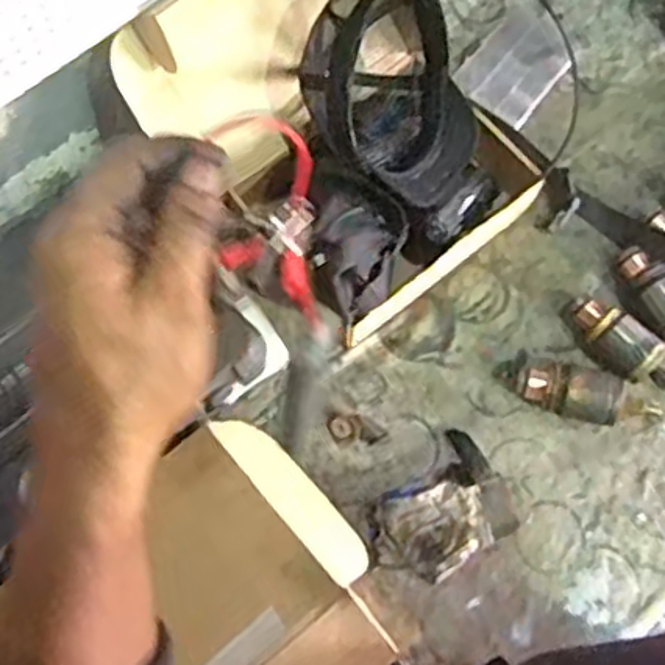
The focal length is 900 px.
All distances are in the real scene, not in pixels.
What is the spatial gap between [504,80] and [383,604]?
0.602 meters

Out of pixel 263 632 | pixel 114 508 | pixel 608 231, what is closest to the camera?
pixel 114 508

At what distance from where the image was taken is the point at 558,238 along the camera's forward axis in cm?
98.6

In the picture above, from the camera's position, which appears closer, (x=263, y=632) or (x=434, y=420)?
(x=263, y=632)

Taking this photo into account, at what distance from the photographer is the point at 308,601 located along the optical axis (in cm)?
75.0

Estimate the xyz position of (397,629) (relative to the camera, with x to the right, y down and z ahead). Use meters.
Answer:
(0.060, 0.275, 0.857)

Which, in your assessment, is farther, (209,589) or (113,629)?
(209,589)

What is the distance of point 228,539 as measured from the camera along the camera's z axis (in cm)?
78.9

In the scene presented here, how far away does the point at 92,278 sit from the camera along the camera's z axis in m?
0.325

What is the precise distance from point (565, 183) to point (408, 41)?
23.2 centimetres

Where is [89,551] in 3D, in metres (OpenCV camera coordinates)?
(-0.087, 0.079, 0.329)

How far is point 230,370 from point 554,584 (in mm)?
369

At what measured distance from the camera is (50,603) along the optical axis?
1.089 feet

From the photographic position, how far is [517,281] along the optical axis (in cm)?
97.6

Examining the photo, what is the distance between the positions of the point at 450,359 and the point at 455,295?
7.2 centimetres

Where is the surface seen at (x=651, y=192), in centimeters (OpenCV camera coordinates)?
(36.0, -15.8, 100.6)

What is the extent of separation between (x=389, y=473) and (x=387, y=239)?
9.60 inches

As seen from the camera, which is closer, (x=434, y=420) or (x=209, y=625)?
(x=209, y=625)

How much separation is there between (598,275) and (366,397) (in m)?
0.293

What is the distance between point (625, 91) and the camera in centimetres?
104.7

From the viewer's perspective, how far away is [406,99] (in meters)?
0.950

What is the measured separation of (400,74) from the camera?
96.6 cm

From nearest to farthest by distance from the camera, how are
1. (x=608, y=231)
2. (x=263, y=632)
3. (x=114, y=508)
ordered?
(x=114, y=508)
(x=263, y=632)
(x=608, y=231)
